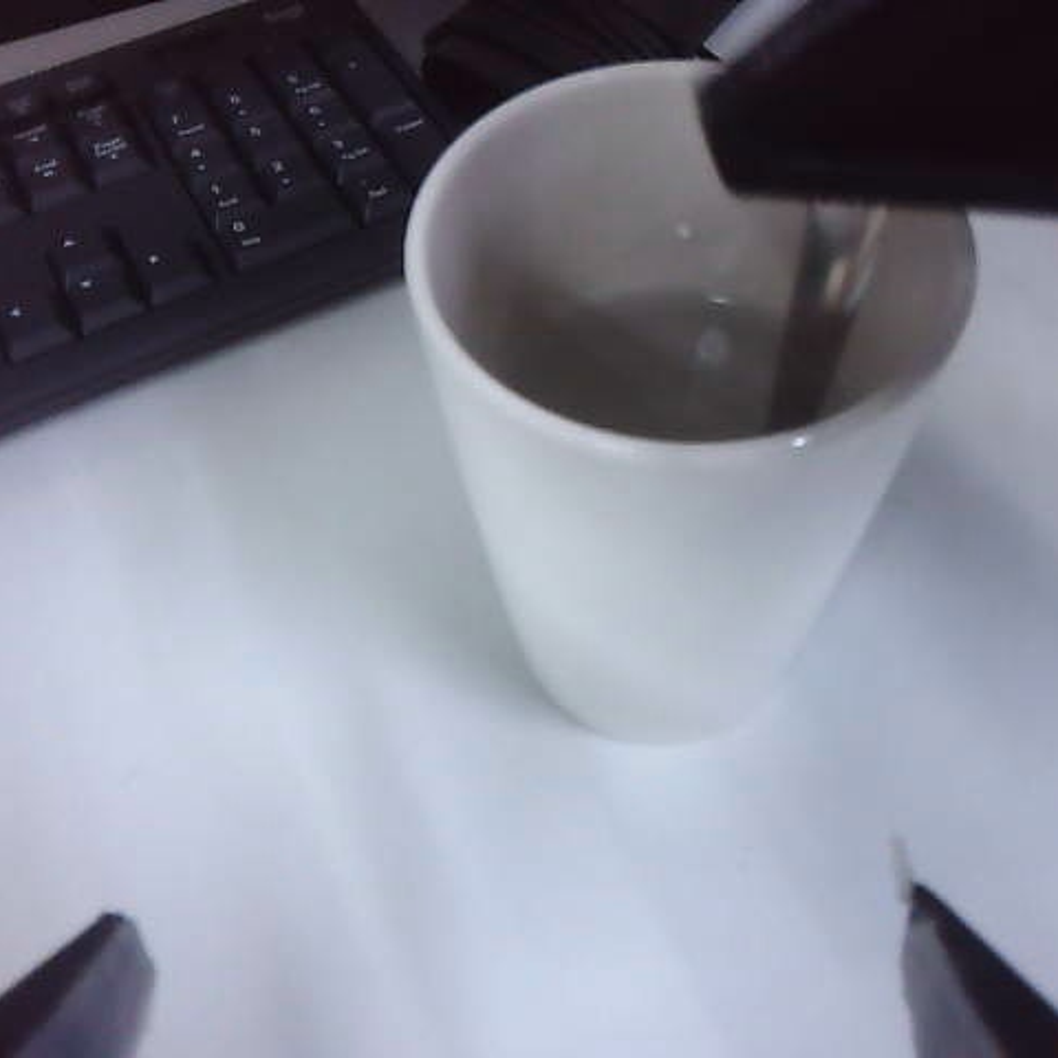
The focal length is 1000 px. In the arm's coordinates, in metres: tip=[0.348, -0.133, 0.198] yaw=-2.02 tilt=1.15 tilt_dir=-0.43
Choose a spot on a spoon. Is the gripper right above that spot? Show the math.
Spoon: pixel (818, 307)
Spot straight below the gripper: below the image
Error right in the image ~ 0.042 m
Error up in the image ~ 0.111 m
Image right, in the arm's axes = (cos(yaw), sin(yaw)) = (cos(-2.02), sin(-2.02)) = (-0.434, -0.901)
Image up, in the arm's axes = (-sin(yaw), cos(yaw)) = (0.901, -0.434)
Move = error right * image right + error up * image up = 0.042 * (-0.434, -0.901) + 0.111 * (0.901, -0.434) = (0.082, -0.086) m
New position = tip + move = (0.348, -0.133) + (0.082, -0.086) = (0.430, -0.219) m
Distance to move = sqrt(0.082**2 + (-0.086)**2) = 0.119 m
Lined up (within 0.02 m)? 0.119 >= 0.02, so no
